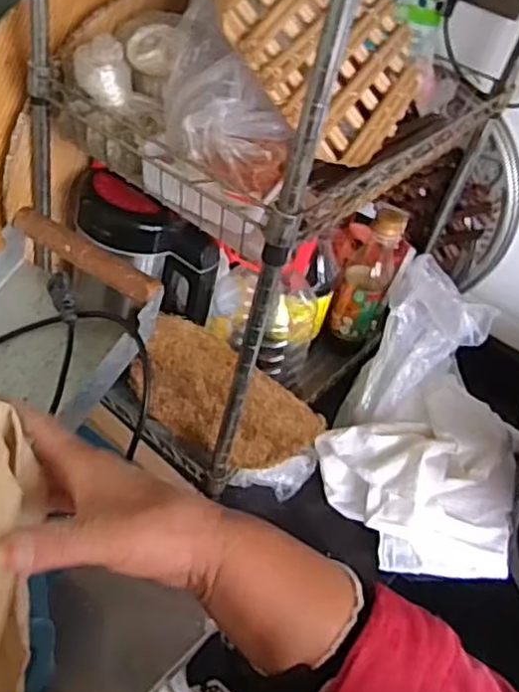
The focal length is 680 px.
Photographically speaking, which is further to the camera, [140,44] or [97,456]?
[140,44]

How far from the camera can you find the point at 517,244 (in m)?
1.164

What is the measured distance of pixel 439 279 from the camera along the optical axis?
0.928 metres

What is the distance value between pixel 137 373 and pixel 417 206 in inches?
20.25

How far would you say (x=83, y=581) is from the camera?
1145mm

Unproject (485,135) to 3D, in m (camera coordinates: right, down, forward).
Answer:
(0.297, -0.285, 0.962)

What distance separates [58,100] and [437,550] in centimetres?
67.6

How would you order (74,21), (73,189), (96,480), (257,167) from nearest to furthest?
(96,480), (257,167), (74,21), (73,189)

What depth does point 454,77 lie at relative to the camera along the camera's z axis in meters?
0.932

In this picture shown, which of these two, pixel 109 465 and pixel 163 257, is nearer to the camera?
pixel 109 465

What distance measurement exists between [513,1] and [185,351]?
60.3 cm

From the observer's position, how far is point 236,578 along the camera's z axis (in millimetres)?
362

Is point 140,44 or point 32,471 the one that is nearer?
point 32,471

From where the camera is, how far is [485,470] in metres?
0.887

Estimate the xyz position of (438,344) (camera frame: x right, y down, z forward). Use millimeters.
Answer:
(218, -3, 892)

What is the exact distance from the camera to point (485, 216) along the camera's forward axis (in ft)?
3.378

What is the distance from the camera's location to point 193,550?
0.354 meters

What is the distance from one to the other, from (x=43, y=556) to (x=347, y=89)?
573mm

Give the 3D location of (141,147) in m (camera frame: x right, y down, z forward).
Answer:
(-0.116, -0.192, 0.639)

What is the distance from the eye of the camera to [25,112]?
2.363ft

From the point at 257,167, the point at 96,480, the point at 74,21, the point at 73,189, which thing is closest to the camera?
the point at 96,480

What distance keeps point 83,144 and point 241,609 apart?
0.512 meters

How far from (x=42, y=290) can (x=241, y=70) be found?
278mm
